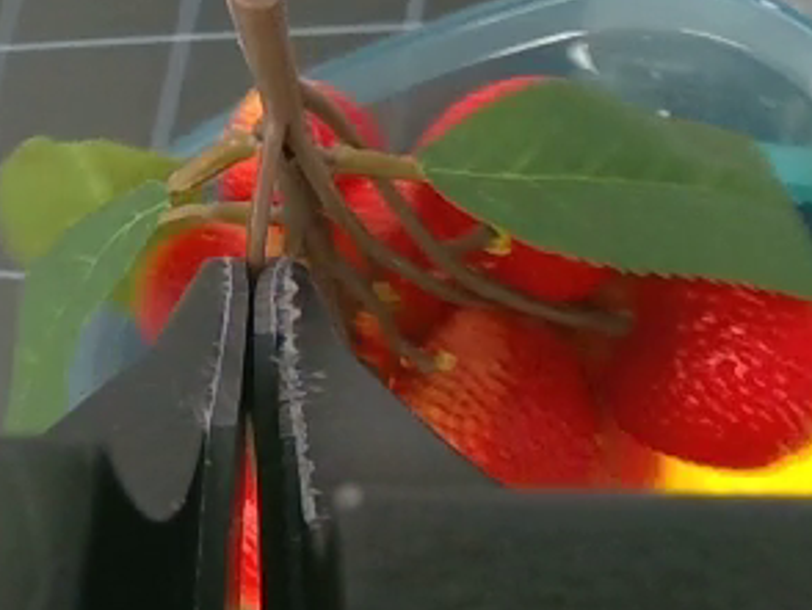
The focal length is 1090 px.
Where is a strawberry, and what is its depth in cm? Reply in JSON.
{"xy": [725, 376], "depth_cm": 15.8}
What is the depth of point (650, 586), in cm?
3.2
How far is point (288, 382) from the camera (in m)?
0.101
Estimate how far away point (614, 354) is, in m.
0.165
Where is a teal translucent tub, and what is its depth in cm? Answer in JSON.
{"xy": [559, 31], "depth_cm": 31.8}
